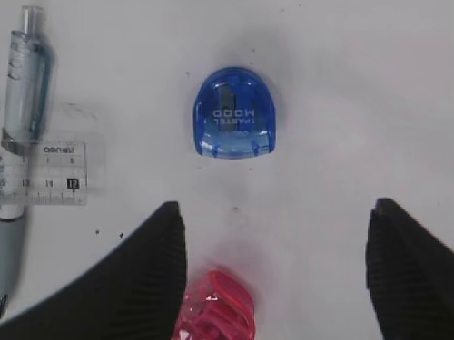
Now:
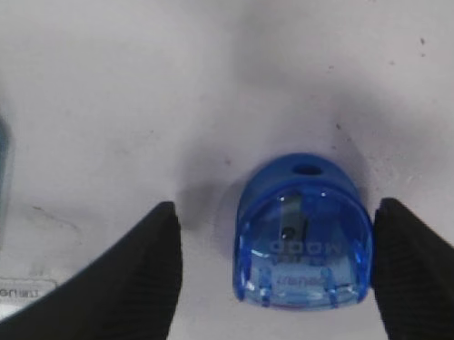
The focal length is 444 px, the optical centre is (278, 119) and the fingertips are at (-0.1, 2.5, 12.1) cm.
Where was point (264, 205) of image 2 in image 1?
[209, 89]
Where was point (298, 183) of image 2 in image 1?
[227, 75]
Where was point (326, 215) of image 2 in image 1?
[246, 92]
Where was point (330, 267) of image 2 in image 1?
[251, 128]
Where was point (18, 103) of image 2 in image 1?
[60, 36]
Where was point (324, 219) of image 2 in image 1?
[245, 95]
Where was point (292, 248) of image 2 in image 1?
[226, 114]
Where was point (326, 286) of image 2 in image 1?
[251, 144]
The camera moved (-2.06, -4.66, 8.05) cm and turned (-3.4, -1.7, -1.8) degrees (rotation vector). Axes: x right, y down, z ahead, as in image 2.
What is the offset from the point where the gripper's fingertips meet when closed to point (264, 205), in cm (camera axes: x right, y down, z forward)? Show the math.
In image 1: (209, 89)
Lens distortion: small
With the camera's turn undone = (209, 89) rotated by (3.4, 1.7, 1.8) degrees = (223, 61)
Disparity in y = 61 - 205 = -144 px
Pixels from centre = 61 - 119 = -58 px
Depth = (focal length · move down - pixels from centre · move ahead) / disparity = (444 · (-4.66) - (-58) · 8.05) / (-144) = (-2069.04 - (-466.9)) / (-144) = -1602.14 / (-144) = 11.1 cm
Right of the camera = (x - centre x) · depth / focal length = (264 - 278) · 11.1 / 444 = -0.4 cm
Down from the camera = (y - centre y) · depth / focal length = (205 - 119) · 11.1 / 444 = 2.1 cm
Offset = (right, down, depth) - fingertips = (-0.4, 2.1, 11.1) - (-0.1, 2.5, 12.1) = (-0.3, -0.4, -1.0) cm
Would the fingertips close on that exact spot? yes
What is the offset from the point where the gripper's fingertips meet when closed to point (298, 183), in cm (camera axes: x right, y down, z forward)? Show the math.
In image 1: (227, 75)
Lens distortion: small
With the camera's turn undone = (227, 75) rotated by (3.4, 1.7, 1.8) degrees = (242, 47)
Disparity in y = 47 - 183 = -136 px
Pixels from centre = 47 - 119 = -72 px
Depth = (focal length · move down - pixels from centre · move ahead) / disparity = (444 · (-4.66) - (-72) · 8.05) / (-136) = (-2069.04 - (-579.6)) / (-136) = -1489.44 / (-136) = 11.0 cm
Right of the camera = (x - centre x) · depth / focal length = (298 - 278) · 11.0 / 444 = 0.5 cm
Down from the camera = (y - centre y) · depth / focal length = (183 - 119) · 11.0 / 444 = 1.6 cm
Offset = (right, down, depth) - fingertips = (0.5, 1.6, 11.0) - (-0.1, 2.5, 12.1) = (0.6, -0.9, -1.1) cm
Would the fingertips close on that exact spot? maybe
